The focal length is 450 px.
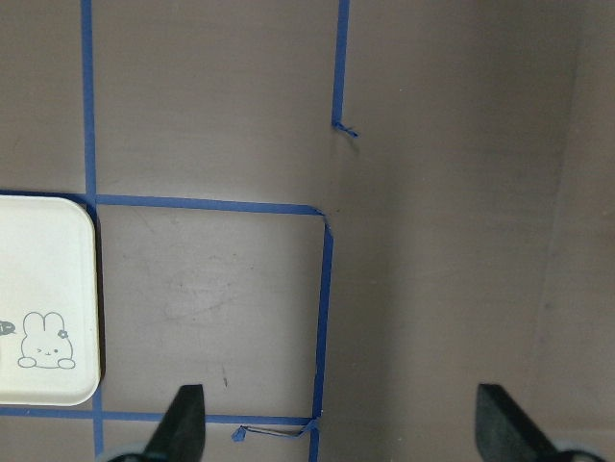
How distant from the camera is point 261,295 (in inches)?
18.53

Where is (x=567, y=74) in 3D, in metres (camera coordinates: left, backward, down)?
(-0.257, -0.444, -0.158)

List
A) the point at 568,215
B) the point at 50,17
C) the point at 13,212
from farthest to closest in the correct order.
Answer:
the point at 568,215
the point at 13,212
the point at 50,17

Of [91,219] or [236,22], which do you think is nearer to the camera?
[236,22]

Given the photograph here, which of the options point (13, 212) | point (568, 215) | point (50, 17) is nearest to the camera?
point (50, 17)

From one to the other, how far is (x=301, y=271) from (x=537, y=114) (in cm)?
28.9

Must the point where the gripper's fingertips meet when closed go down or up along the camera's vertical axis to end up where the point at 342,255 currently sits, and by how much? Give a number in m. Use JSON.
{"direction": "up", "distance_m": 0.034}

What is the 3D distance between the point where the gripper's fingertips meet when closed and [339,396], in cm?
35.9

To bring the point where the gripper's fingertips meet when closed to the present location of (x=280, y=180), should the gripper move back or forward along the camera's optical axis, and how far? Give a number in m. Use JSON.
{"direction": "forward", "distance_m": 0.289}

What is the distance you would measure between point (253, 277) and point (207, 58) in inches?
8.68

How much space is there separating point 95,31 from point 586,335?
59.9 cm

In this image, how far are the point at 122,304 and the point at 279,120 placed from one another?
0.819 feet

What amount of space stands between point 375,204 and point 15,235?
36.3cm

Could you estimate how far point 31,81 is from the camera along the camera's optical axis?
420 mm

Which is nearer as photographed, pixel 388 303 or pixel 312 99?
pixel 312 99

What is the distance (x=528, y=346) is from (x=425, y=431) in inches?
5.95

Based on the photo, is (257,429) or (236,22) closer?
(236,22)

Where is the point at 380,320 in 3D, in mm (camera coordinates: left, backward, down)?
(-76, -482, 95)

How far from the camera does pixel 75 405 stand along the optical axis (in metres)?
0.483

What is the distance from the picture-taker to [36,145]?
43.1cm

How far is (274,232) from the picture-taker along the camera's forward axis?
45.9 cm

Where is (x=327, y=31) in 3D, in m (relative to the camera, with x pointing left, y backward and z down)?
(-0.016, -0.425, -0.192)

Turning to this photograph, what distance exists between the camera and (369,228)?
0.463m

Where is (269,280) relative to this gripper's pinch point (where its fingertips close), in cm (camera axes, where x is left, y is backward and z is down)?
(5.5, -30.8, -0.7)

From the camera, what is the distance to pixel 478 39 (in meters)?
0.434

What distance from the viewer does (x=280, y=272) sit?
467mm

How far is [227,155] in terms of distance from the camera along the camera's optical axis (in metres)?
0.442
